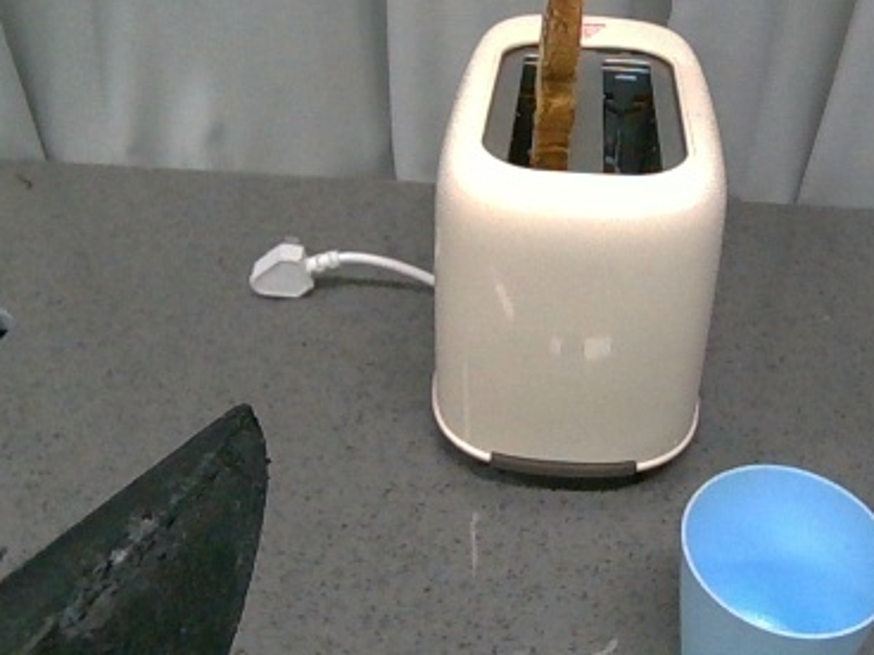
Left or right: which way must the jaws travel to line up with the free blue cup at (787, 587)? Right
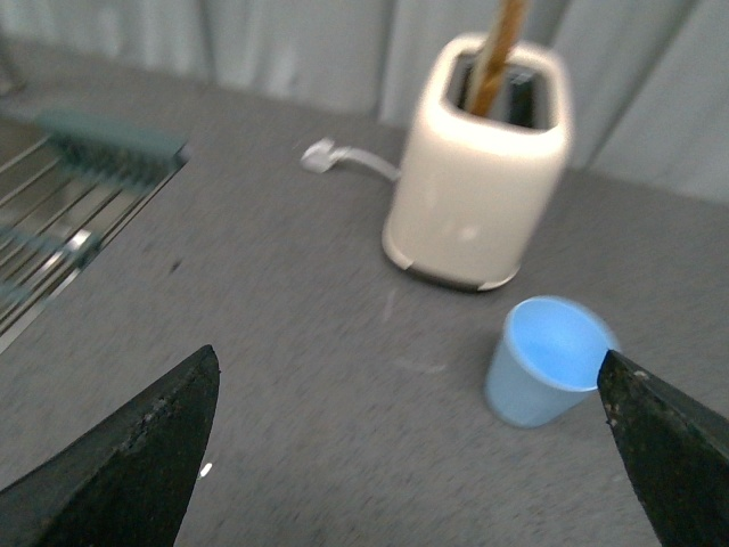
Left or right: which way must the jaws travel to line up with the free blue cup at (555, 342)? Right
